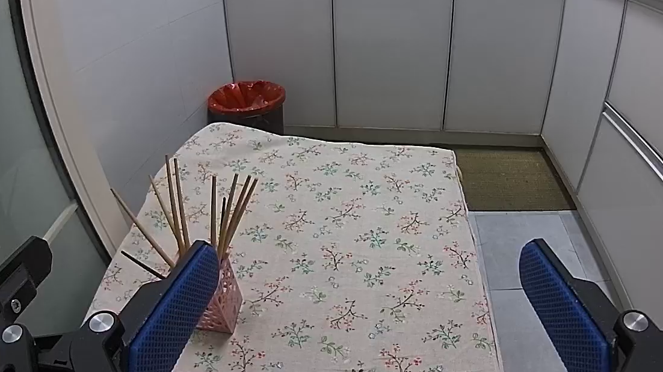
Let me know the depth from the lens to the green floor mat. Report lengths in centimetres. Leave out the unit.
124.6
